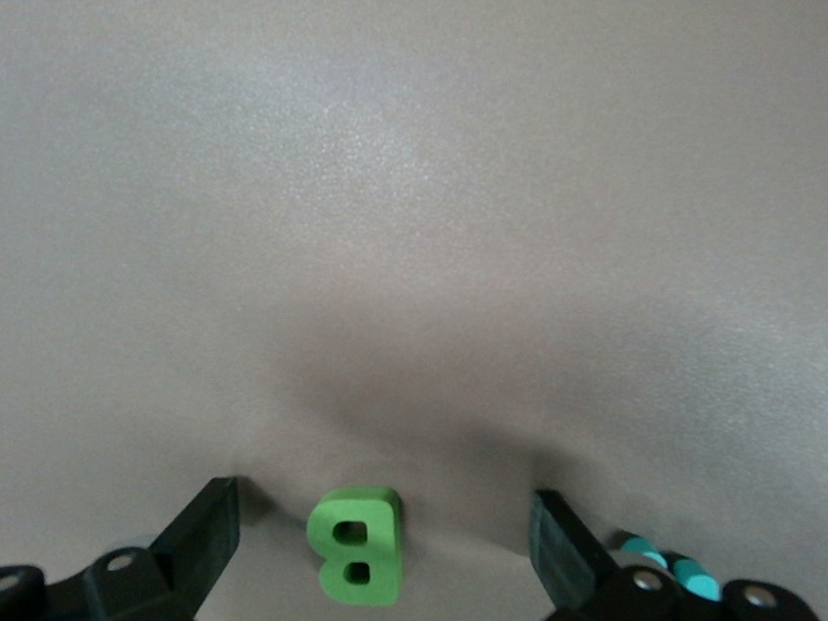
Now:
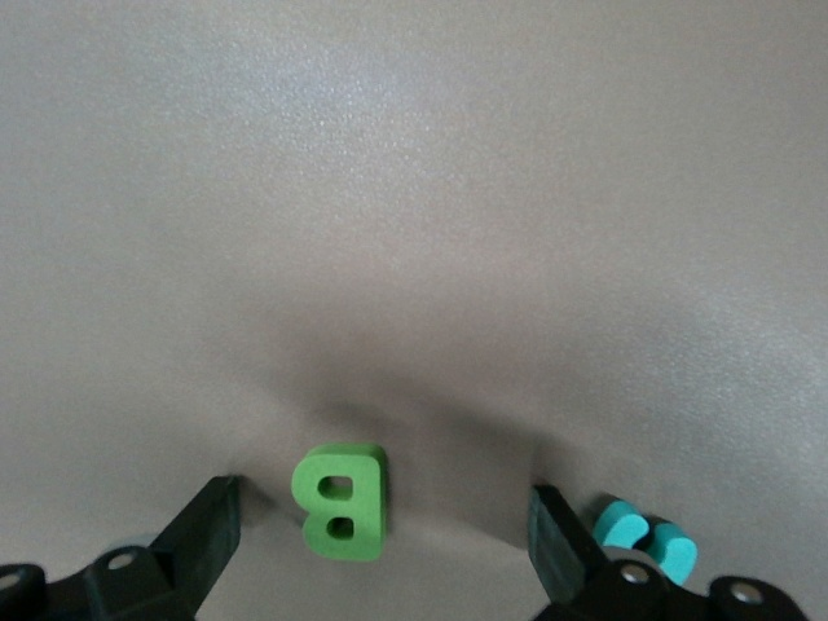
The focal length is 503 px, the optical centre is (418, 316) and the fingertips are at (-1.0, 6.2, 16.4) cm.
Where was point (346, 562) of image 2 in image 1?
[363, 606]
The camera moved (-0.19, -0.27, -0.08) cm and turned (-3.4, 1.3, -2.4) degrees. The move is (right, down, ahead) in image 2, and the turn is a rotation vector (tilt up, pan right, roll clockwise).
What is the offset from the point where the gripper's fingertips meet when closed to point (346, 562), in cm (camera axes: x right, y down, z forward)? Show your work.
In image 1: (363, 606)
Lens distortion: small
Without the rotation = (363, 606) rotated by (3.4, -1.3, 2.4) degrees = (342, 566)
Disparity in x = 342 - 346 = -4 px, too small to triangulate
Estimated depth: about 14.7 cm
Right of the camera = (x - centre x) * depth / focal length = (346 - 418) * 14.7 / 503 = -2.1 cm
Down from the camera = (y - centre y) * depth / focal length = (562 - 316) * 14.7 / 503 = 7.2 cm
From the fingertips = (right, down, depth) - fingertips = (-2.1, 7.2, 14.7) - (-1.0, 6.2, 16.4) = (-1.1, 1.0, -1.7) cm
Between the fingers? yes
